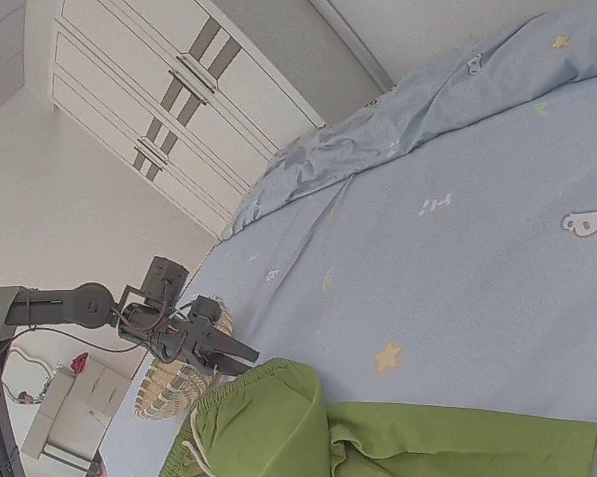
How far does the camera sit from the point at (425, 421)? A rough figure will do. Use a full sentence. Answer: The depth of the point at (425, 421) is 215mm.
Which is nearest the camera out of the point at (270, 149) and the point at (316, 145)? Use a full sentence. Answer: Of the point at (270, 149) and the point at (316, 145), the shallower in depth is the point at (316, 145).
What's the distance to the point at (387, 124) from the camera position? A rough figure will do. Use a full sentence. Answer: Looking through the camera, the point at (387, 124) is about 735mm away.
